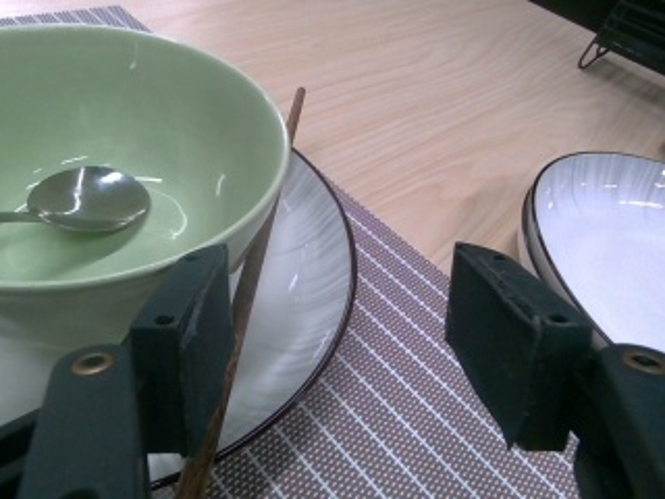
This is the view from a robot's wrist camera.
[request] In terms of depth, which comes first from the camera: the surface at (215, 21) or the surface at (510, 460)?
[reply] surface at (510, 460)
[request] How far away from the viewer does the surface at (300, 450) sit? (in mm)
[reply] 154
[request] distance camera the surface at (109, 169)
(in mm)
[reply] 179
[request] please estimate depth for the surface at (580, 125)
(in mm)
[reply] 381
